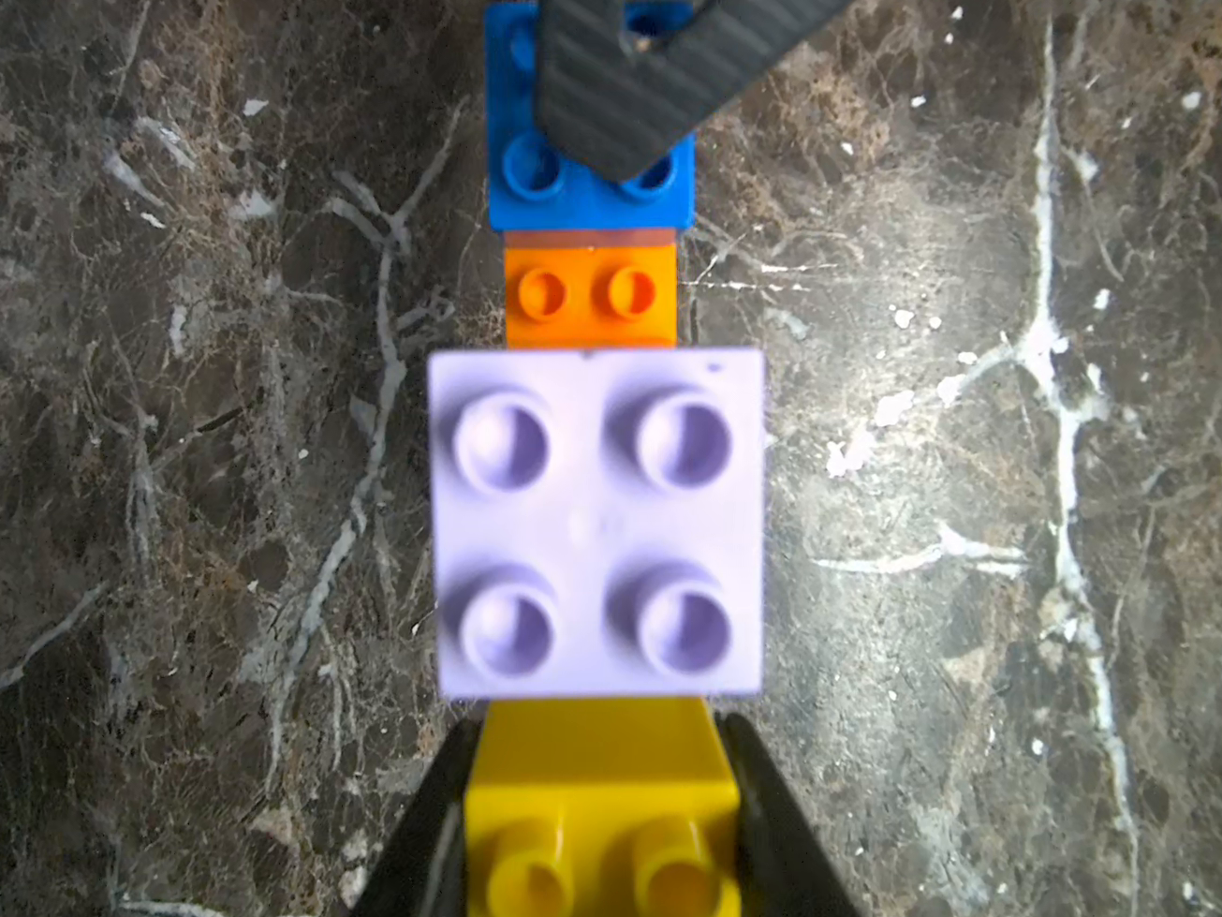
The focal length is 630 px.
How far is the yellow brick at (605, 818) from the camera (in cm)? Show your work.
Real size ≈ 3.0 cm
Edges: (466, 823), (737, 815)
Size in pixels = √((737 - 466)² + (823 - 815)²) = 271 px
Depth = focal length × real size / size in pixels = 630 × 3.0 / 271 = 7.0 cm
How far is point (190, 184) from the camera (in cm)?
21.3
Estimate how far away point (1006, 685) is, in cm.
21.7
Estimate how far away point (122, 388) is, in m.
0.216
